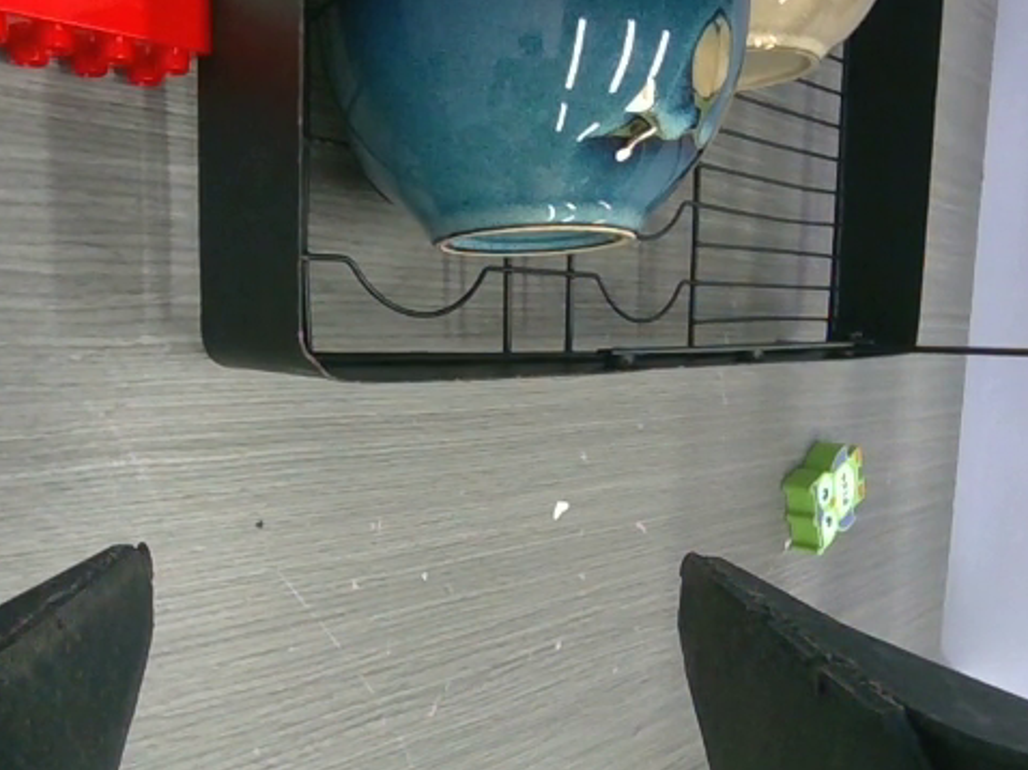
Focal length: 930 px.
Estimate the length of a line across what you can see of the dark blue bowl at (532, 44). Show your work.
Real span ≈ 10.4 cm
Edge pixels: (336, 91), (730, 91)
Span in pixels = 730 - 336 = 394 px
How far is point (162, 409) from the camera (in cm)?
28.2
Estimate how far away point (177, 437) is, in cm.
28.6
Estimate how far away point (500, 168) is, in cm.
23.4
